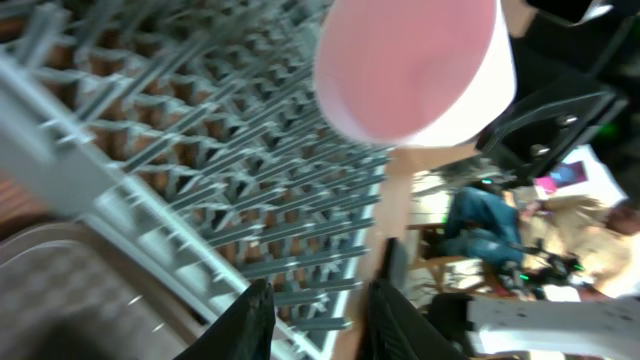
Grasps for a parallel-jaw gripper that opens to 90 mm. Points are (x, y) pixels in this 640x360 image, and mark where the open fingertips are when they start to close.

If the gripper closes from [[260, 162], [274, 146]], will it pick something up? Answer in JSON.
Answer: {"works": false, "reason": "finger_hits_object"}

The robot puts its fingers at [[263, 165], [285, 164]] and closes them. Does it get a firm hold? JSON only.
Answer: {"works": false, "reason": "slips"}

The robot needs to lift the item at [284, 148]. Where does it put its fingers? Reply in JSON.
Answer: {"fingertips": [[282, 130], [294, 161]]}

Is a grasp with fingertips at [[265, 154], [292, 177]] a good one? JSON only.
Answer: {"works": true}

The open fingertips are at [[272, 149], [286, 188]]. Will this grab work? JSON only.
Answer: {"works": true}

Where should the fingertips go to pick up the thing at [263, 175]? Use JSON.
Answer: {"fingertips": [[253, 161], [291, 175]]}

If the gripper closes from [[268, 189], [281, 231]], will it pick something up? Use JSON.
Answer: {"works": false, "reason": "misses"}

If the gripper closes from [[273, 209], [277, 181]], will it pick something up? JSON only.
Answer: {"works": false, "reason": "misses"}

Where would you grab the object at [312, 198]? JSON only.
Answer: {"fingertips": [[289, 190], [298, 214]]}

